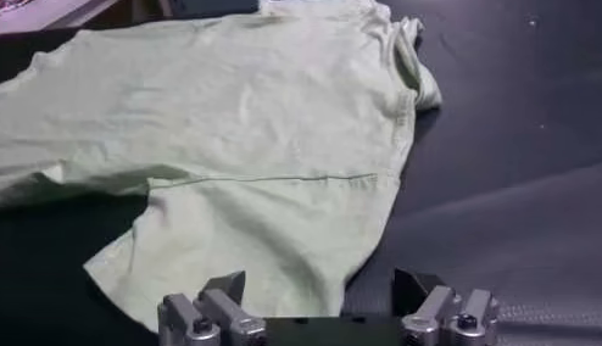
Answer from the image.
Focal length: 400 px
Of the spot at (509, 68) and the spot at (524, 23), which one is farther from the camera?
Answer:
the spot at (524, 23)
For this image, determine the depth of the spot at (525, 84).
Answer:
15 inches
I want to know how far the spot at (87, 146) is from the camera.
Answer:
15 inches
What is the depth value of the spot at (327, 65)?
Answer:
17 inches
How much distance separates the camera from the spot at (399, 191)?
Answer:
11 inches
For this image, determine the depth of the spot at (260, 56).
Answer:
19 inches
